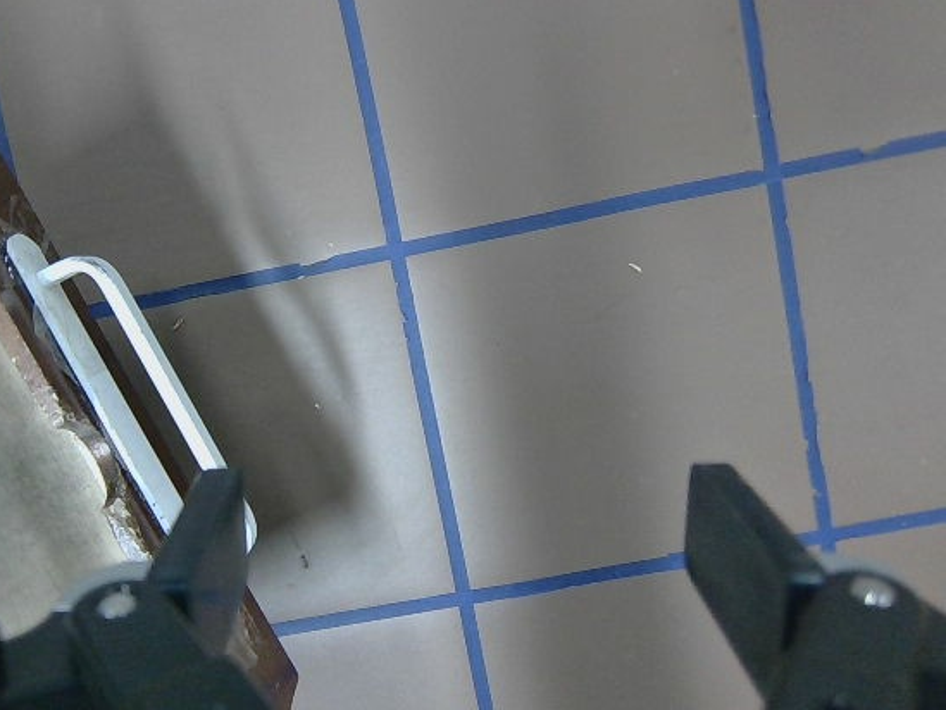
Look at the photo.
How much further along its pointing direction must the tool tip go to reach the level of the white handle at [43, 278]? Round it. 21 cm
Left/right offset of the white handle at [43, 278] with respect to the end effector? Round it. left 19 cm
